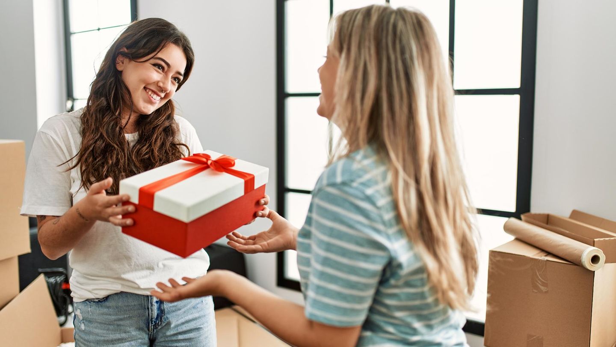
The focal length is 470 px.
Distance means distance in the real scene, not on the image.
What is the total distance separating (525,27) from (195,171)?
1.32 meters

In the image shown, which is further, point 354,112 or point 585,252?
point 585,252

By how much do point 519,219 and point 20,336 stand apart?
1.87 meters

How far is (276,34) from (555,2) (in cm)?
120

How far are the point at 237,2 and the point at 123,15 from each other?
1.06m

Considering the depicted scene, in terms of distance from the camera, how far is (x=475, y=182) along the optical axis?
189 centimetres

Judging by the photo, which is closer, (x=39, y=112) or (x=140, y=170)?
(x=140, y=170)

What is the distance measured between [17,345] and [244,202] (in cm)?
112

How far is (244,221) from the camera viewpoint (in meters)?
1.15

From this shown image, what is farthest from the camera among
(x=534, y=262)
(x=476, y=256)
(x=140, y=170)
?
(x=534, y=262)

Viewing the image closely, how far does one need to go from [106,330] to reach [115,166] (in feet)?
1.27

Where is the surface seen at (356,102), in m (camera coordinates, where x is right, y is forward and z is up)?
(0.07, 0.70, 0.11)

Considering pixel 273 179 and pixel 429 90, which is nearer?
pixel 429 90

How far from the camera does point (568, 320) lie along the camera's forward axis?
138 centimetres

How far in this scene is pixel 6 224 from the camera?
5.10 feet

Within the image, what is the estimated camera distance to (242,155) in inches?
96.2

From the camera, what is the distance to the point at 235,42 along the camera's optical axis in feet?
7.88

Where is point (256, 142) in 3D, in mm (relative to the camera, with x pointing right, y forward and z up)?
(-263, 2393, 158)

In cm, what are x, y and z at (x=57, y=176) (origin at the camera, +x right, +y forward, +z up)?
(-58, 109, -1)

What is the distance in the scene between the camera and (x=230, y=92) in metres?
2.45

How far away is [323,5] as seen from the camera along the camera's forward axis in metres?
2.23

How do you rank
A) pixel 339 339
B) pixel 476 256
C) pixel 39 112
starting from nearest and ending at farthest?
pixel 339 339
pixel 476 256
pixel 39 112

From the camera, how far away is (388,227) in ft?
2.11
